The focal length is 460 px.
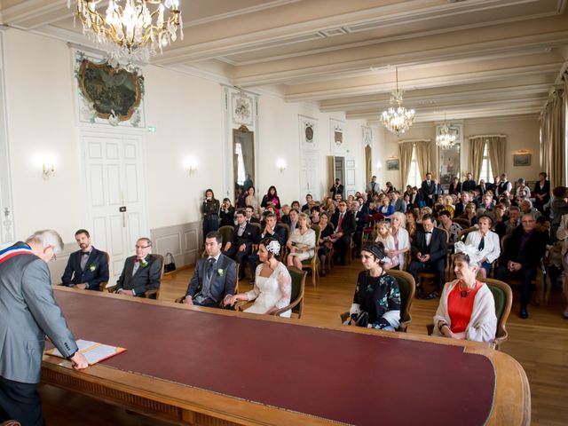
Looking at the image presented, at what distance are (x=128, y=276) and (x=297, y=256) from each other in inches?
114

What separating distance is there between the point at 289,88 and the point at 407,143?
462 inches

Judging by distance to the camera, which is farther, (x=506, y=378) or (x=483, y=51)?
(x=483, y=51)

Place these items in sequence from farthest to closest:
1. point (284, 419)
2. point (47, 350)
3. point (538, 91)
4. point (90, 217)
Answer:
point (538, 91)
point (90, 217)
point (47, 350)
point (284, 419)

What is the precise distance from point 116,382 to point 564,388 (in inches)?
138

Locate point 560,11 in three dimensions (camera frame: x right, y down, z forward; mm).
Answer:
(4048, -2957, 6734)

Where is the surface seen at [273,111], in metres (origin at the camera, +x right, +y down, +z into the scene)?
(-0.28, -2.74, 12.42)

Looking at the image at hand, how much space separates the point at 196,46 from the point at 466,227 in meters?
5.64

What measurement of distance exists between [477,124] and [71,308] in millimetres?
21445

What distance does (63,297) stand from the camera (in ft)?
13.3

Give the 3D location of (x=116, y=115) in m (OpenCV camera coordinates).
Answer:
(-2.82, -1.64, 7.75)

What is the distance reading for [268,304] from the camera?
14.0 feet

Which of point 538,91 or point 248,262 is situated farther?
point 538,91

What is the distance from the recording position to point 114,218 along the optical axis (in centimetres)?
783

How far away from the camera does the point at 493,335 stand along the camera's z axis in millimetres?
3359

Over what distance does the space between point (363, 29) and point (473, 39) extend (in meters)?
2.36

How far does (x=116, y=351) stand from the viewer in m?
2.69

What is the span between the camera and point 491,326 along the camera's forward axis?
3.33 metres

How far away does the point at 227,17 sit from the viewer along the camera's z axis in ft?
22.1

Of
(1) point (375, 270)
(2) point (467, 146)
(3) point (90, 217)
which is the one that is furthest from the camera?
(2) point (467, 146)

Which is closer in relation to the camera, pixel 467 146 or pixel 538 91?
pixel 538 91

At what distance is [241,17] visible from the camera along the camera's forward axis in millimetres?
6961

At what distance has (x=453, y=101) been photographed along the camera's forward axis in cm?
1541
